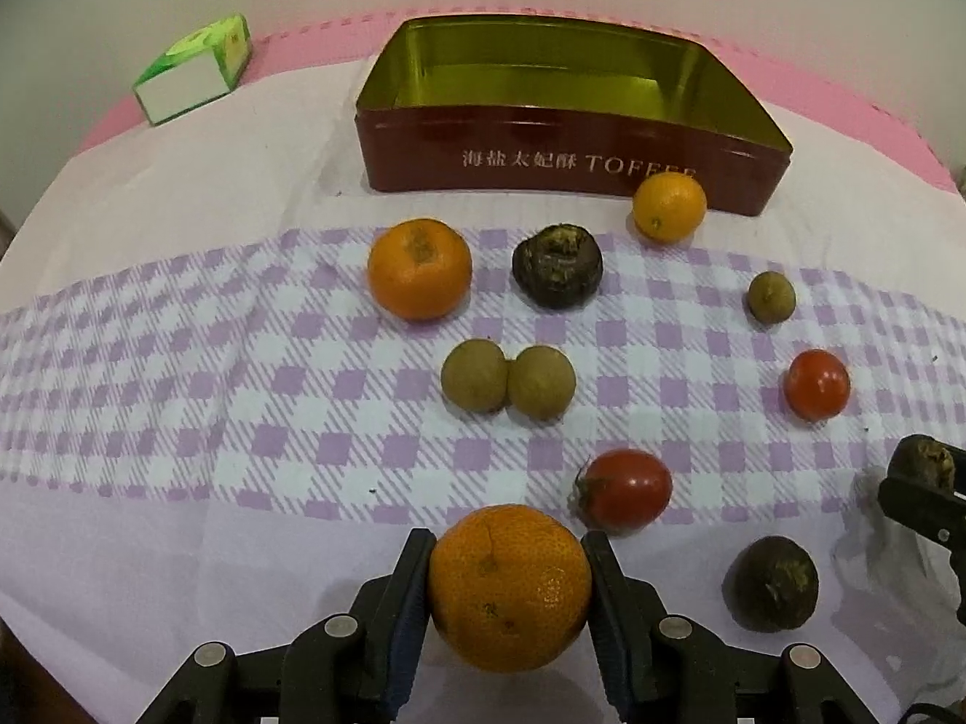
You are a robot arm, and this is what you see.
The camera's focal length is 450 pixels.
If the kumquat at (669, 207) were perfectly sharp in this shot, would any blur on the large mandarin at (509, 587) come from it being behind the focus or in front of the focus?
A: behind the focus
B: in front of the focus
B
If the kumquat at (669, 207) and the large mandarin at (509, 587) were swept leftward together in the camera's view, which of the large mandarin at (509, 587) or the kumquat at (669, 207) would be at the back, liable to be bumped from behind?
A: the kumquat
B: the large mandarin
A
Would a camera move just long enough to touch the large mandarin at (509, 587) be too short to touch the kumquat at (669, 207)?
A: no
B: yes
B
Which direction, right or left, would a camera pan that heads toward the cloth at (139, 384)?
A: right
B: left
B
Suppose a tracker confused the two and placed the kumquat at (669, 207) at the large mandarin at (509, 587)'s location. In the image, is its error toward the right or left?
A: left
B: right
A
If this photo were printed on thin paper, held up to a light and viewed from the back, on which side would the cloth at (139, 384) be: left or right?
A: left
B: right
B
